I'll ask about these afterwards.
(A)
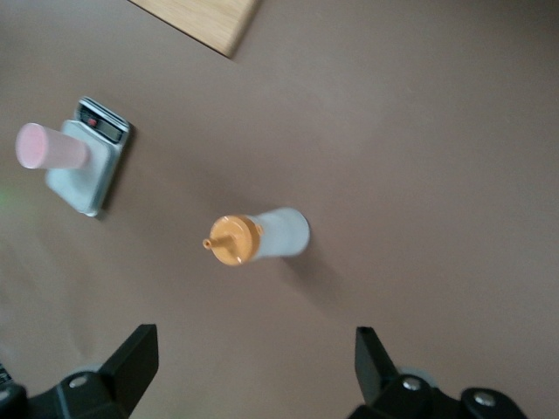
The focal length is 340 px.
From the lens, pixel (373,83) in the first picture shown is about 0.453 m away.
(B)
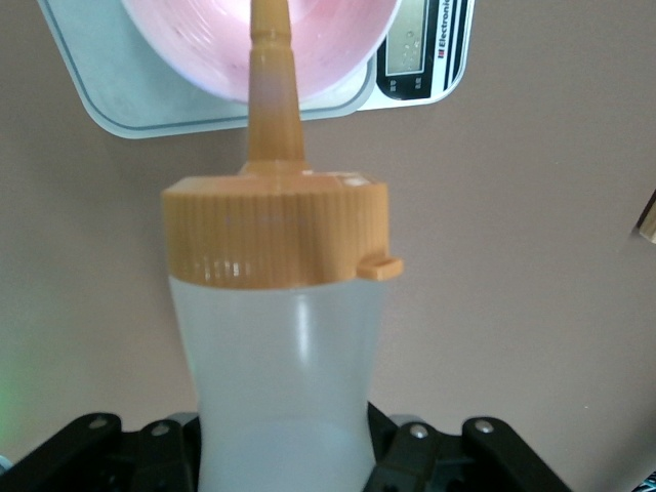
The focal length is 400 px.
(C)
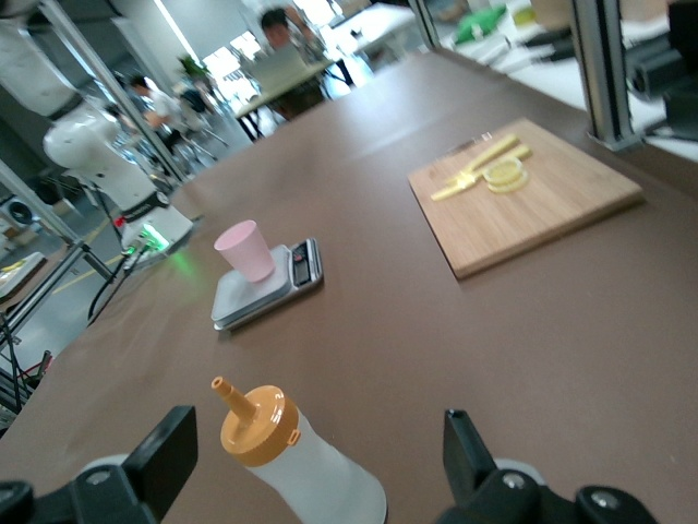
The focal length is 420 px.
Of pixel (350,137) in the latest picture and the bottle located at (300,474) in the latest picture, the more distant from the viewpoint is pixel (350,137) in the latest picture.
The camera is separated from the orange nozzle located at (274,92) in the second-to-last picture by 0.089 m.
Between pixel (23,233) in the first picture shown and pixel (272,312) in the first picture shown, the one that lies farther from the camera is pixel (23,233) in the first picture shown.
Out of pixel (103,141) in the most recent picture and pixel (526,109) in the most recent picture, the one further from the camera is pixel (103,141) in the most recent picture.
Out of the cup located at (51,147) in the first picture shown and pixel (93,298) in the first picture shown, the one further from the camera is pixel (93,298) in the first picture shown.
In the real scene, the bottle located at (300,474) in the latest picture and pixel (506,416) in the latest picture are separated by 0.193 m, point to point.
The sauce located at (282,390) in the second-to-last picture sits 0.084 m from the camera.
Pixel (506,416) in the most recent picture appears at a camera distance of 0.377 m.
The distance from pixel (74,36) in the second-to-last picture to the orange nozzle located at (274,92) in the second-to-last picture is 0.150 m.
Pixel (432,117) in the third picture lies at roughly 1.037 m from the camera.
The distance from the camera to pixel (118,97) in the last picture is 1.611 m.
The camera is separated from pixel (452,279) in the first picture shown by 0.416 m.
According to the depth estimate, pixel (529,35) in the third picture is 1.165 m from the camera.
